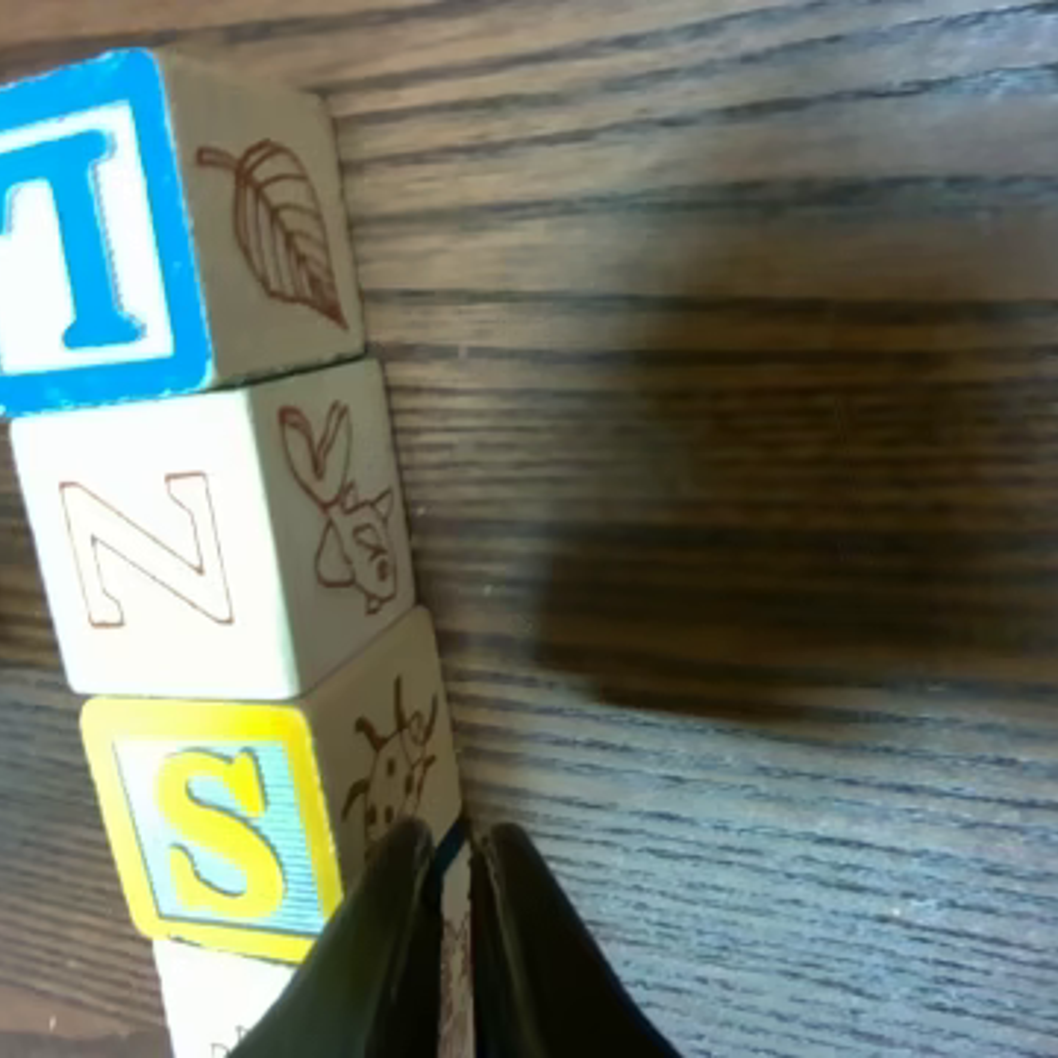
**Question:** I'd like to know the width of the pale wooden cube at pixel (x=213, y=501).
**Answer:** Approx. 4.0 cm.

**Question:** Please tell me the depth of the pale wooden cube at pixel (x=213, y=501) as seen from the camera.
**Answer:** Approx. 9.0 cm.

